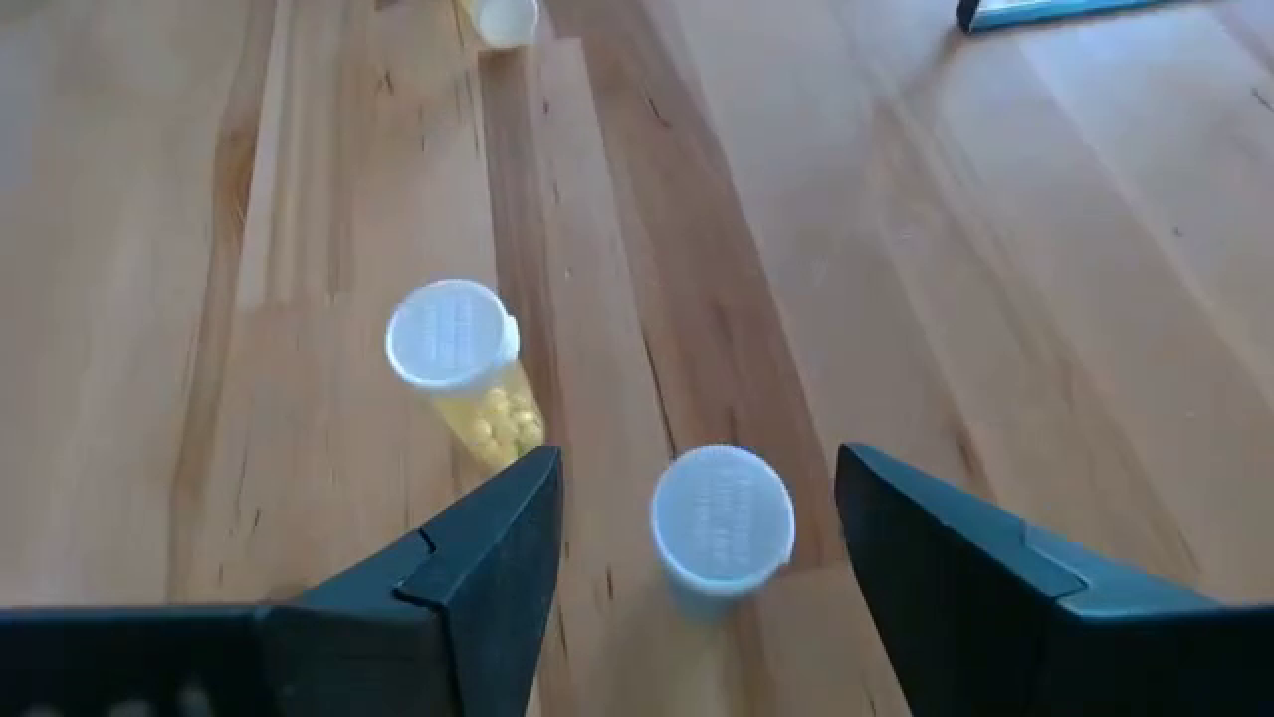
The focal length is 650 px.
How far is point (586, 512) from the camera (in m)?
0.181
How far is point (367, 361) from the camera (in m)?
0.205
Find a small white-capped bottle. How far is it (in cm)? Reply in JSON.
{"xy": [452, 341], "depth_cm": 13.5}
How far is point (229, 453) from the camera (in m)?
0.191
